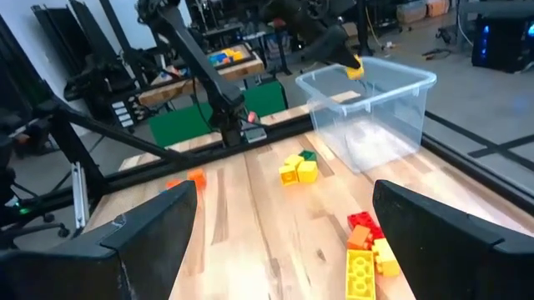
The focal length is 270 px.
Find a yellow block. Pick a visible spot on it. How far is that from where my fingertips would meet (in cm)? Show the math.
Where the fingertips would meet: pixel (292, 195), depth ~ 10.9 cm
Yellow block: pixel (364, 270), depth ~ 32.8 cm
Ahead = object depth - fingertip depth = 32.8 - 10.9 = 21.9 cm
Right of the fingertips ~ 10.9 cm
Down from the fingertips ~ 12.9 cm
Total distance = sqrt(ahead**2 + right**2 + down**2) = sqrt(21.9**2 + 10.9**2 + 12.9**2) = 27.7 cm
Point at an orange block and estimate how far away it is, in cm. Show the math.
Pixel: (360, 238)
Opposite edges: (359, 225), (359, 249)
Apparent span = 249 - 225 = 24 px
True span ~ 3.3 cm
Distance from the camera = focal length * true span / apparent span = 270 * 3.3 / 24 = 37.1 cm
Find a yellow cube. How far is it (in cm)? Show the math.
Pixel: (306, 170)
Opposite edges: (307, 161), (307, 182)
Apparent span = 182 - 161 = 21 px
True span ~ 4.1 cm
Distance from the camera = focal length * true span / apparent span = 270 * 4.1 / 21 = 52.7 cm
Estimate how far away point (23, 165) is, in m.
3.673
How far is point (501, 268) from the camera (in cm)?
5.7
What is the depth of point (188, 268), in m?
0.420
